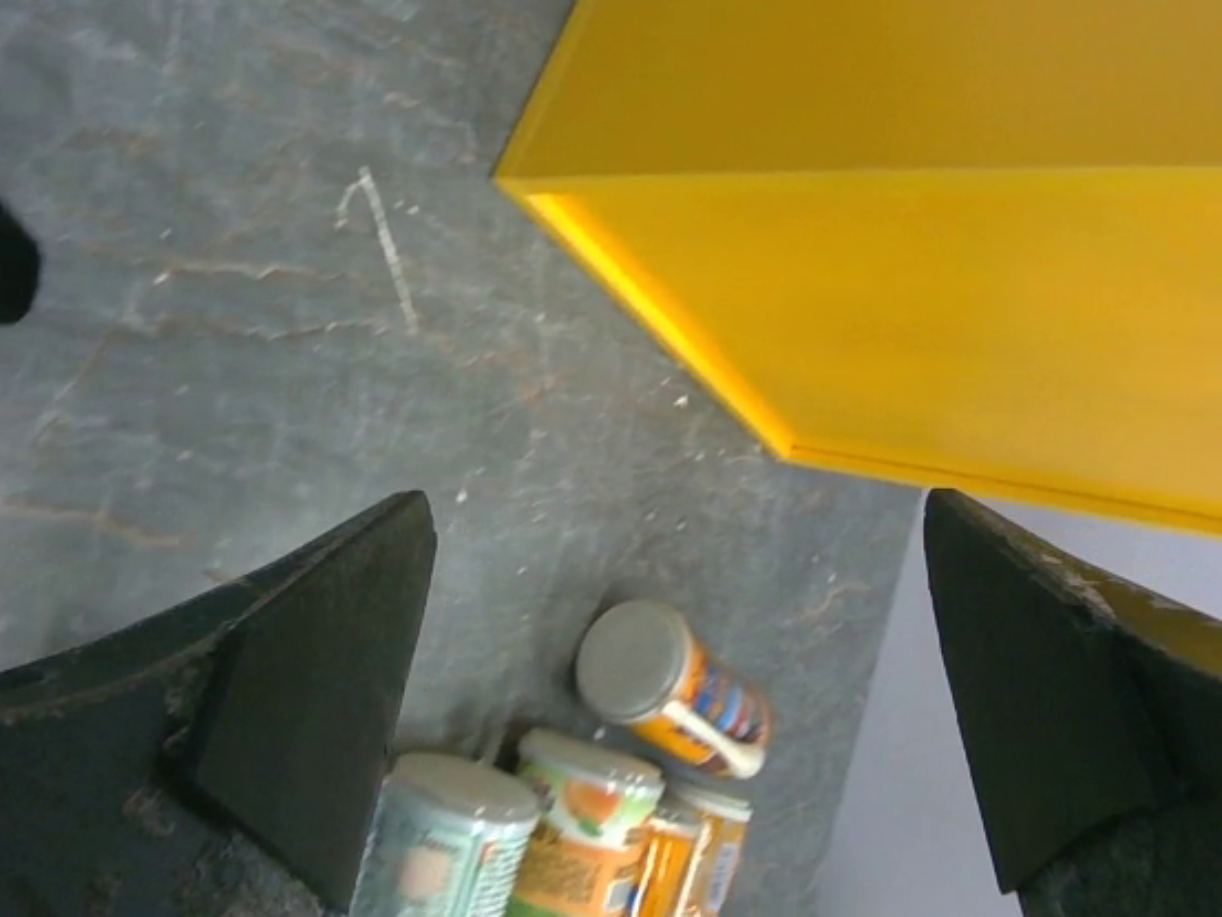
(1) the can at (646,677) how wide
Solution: Approximately 5.8 cm
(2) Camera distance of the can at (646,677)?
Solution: Approximately 44.8 cm
